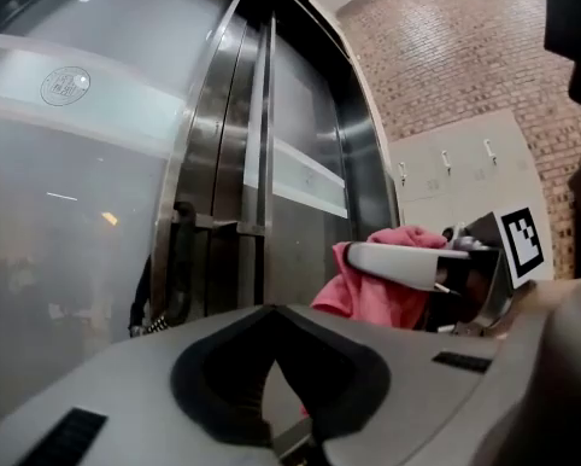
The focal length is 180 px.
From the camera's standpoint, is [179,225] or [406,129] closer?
[179,225]

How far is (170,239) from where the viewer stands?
283mm

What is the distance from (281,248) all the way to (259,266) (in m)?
0.214

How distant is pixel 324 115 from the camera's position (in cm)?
103.8

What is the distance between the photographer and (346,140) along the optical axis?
113.2 cm

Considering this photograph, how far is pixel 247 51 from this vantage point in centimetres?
54.8

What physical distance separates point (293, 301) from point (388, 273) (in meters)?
0.570

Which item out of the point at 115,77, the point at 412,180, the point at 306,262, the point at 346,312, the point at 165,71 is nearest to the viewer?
the point at 346,312

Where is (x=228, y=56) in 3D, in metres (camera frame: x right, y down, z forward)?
(-0.210, -0.663, 0.472)

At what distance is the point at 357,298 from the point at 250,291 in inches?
15.41

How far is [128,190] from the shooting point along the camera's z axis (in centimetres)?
28.7

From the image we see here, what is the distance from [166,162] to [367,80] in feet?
7.773

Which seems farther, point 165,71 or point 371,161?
point 371,161

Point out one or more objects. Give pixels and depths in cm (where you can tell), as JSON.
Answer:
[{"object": "brick wall", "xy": [451, 79]}, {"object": "handle", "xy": [185, 238], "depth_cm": 27.8}, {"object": "cloth", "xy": [376, 286], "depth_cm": 13.6}]

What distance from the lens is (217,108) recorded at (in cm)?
44.1

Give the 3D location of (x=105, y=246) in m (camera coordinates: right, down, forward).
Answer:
(-0.362, 0.036, 0.251)

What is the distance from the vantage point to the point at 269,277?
0.438 metres

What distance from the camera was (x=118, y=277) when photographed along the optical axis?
0.877 feet
